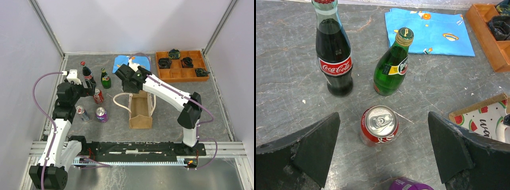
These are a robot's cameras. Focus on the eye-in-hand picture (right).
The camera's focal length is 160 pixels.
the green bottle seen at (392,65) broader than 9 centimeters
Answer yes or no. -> no
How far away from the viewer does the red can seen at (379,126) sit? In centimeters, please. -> approximately 24.7 centimeters
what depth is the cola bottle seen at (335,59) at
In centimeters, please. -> approximately 23.8 centimeters
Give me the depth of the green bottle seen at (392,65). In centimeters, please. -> approximately 28.7 centimeters
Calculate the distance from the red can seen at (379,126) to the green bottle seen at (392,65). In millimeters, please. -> approximately 114 millimeters
